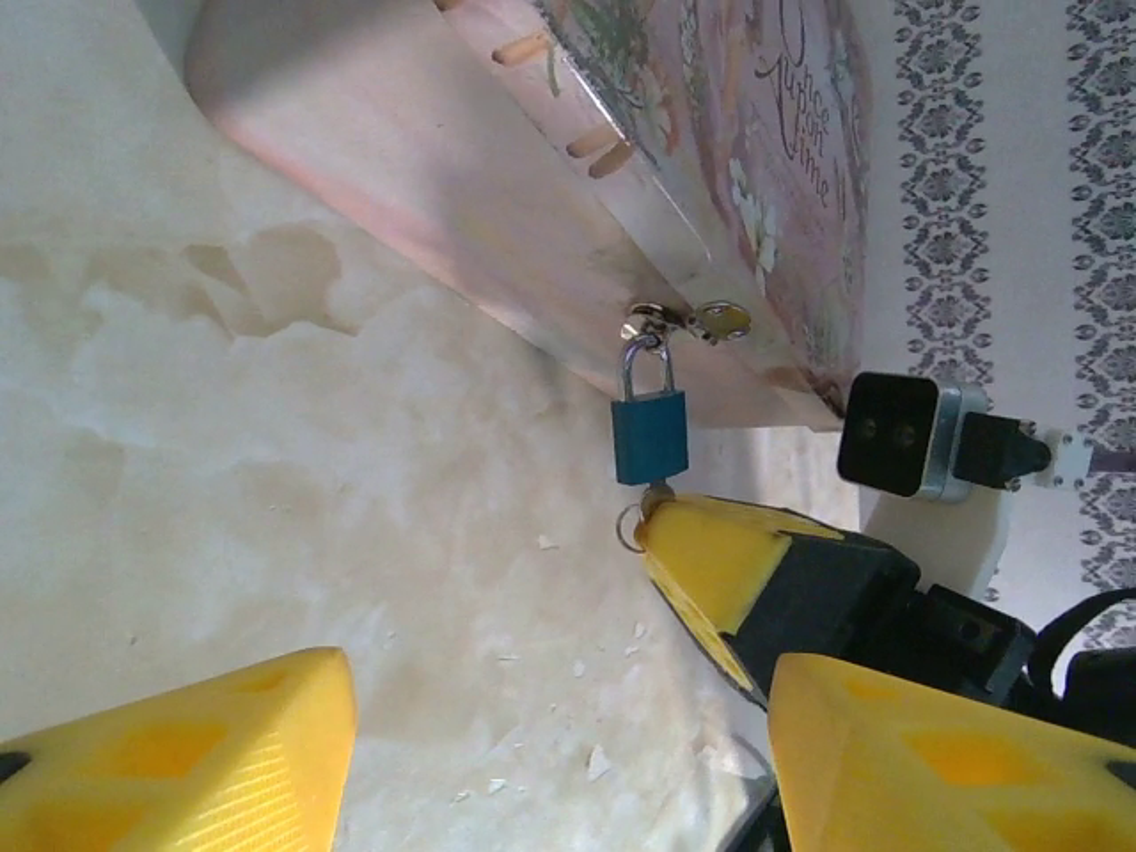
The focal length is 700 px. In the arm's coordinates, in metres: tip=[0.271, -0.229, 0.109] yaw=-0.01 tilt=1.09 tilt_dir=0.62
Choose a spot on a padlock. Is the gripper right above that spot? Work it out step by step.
Padlock: at (648, 425)
Spot straight below the gripper: (184, 615)
Offset right in the picture: about 0.099 m
Offset up in the picture: about 0.047 m
Picture right, in the arm's axes = (cos(yaw), sin(yaw)) = (cos(-0.01), sin(-0.01)) = (1.000, -0.010)
Picture up, in the arm's axes = (-sin(yaw), cos(yaw)) = (0.010, 1.000)
Move = offset right * picture right + offset up * picture up = 0.099 * (1.000, -0.010) + 0.047 * (0.010, 1.000) = (0.099, 0.046) m
New position = tip + move = (0.271, -0.229) + (0.099, 0.046) = (0.370, -0.183) m
Distance to move = sqrt(0.099^2 + 0.046^2) = 0.109 m
Lined up (within 0.02 m)? 0.109 >= 0.02, so no
